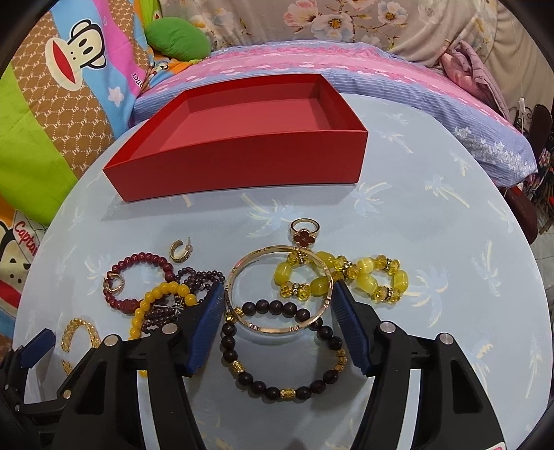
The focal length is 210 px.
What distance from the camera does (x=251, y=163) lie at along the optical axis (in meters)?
0.163

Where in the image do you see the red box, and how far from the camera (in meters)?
(242, 138), 0.144 meters

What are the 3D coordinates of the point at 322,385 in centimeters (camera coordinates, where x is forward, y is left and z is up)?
(8.8, -2.3, -7.7)

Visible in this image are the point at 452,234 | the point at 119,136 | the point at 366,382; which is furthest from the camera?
the point at 119,136

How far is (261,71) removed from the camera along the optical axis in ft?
1.218

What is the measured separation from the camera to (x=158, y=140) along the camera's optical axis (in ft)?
0.803

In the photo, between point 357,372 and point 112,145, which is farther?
point 112,145

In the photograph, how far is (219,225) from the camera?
6.37 inches

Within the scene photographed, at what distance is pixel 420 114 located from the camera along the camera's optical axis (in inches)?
11.24

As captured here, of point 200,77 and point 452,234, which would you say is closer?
point 452,234

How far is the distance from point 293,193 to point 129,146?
196mm

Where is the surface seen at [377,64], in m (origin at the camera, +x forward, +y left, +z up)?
(0.489, -0.330, 0.559)

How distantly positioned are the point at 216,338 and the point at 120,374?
70 mm

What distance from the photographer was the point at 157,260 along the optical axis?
0.142m

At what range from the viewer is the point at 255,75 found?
0.361 metres

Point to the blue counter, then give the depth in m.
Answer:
(433, 225), 0.144 m

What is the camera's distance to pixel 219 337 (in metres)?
0.112

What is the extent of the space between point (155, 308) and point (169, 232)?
2.71 inches

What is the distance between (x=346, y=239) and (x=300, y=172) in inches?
2.59
